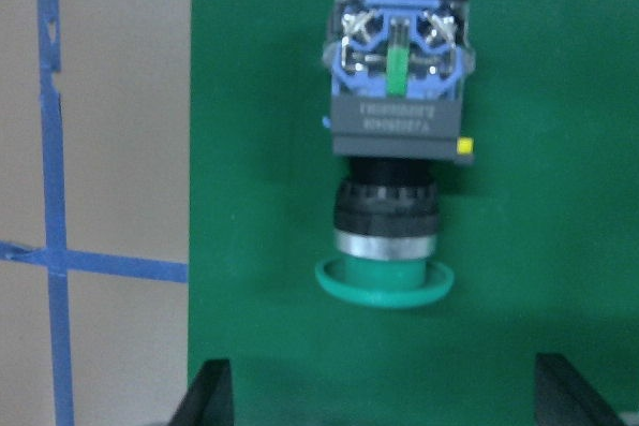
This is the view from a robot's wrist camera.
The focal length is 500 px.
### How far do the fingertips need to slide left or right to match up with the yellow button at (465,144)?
Around 2.2 centimeters to the right.

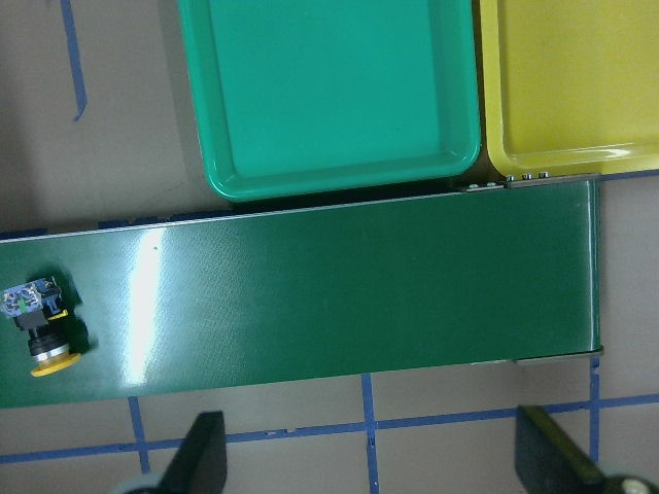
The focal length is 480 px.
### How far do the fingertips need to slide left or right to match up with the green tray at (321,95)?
Around 2.2 centimeters to the left.

